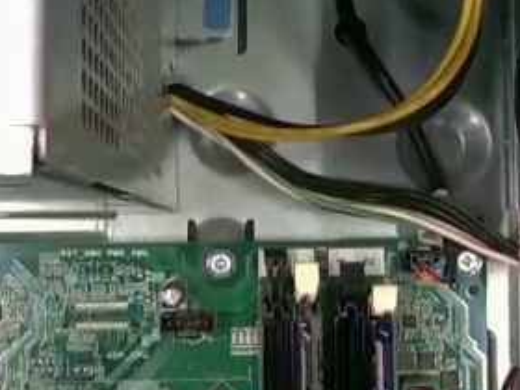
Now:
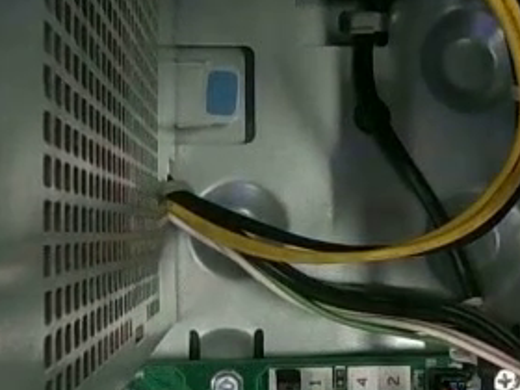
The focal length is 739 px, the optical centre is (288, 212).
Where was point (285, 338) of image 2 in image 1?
[273, 226]
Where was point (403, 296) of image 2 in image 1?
[378, 188]
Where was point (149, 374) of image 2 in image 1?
[152, 253]
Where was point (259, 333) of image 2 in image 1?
[250, 222]
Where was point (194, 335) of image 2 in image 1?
[192, 223]
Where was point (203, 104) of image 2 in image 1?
[200, 20]
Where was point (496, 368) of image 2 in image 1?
[460, 248]
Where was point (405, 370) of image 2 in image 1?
[379, 252]
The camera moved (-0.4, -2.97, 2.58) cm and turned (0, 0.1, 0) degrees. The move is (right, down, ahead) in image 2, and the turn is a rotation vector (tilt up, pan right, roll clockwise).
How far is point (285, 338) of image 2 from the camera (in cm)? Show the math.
Same point in image 1: (273, 226)
Lens distortion: small
Without the rotation = (273, 226) rotated by (0, -0.1, 0) degrees = (272, 226)
Disparity in y = 226 - 338 = -112 px
Pixels from centre = 226 - 212 = 14 px
Depth = (focal length · move down - pixels from centre · move ahead) / disparity = (739 · (-2.97) - 14 · 2.58) / (-112) = (-2194.83 - 36.12) / (-112) = -2230.95 / (-112) = 19.9 cm
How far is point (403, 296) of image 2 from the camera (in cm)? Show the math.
Same point in image 1: (378, 188)
Lens distortion: small
Without the rotation = (378, 188) rotated by (0, -0.1, 0) degrees = (377, 188)
Disparity in y = 188 - 296 = -108 px
Pixels from centre = 188 - 212 = -24 px
Depth = (focal length · move down - pixels from centre · move ahead) / disparity = (739 · (-2.97) - (-24) · 2.58) / (-108) = (-2194.83 - (-61.92)) / (-108) = -2132.91 / (-108) = 19.7 cm
